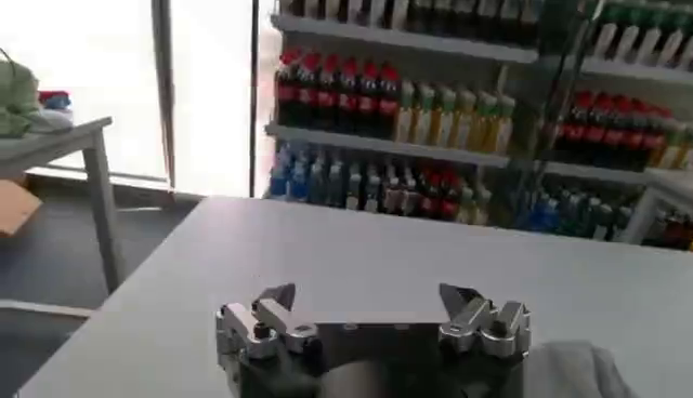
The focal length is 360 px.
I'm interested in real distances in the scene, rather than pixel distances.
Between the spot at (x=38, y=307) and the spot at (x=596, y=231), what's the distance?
6.7 ft
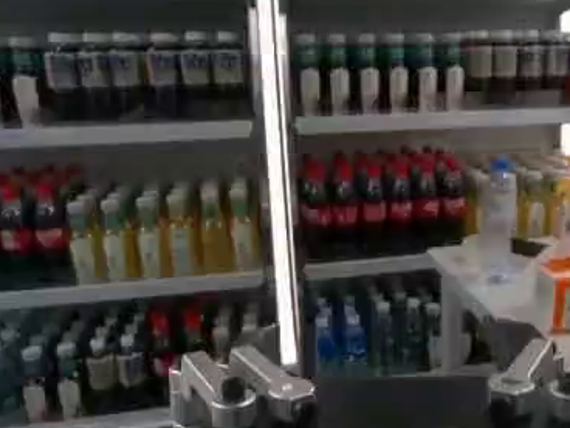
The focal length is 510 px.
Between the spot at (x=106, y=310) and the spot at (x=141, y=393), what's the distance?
0.9 ft
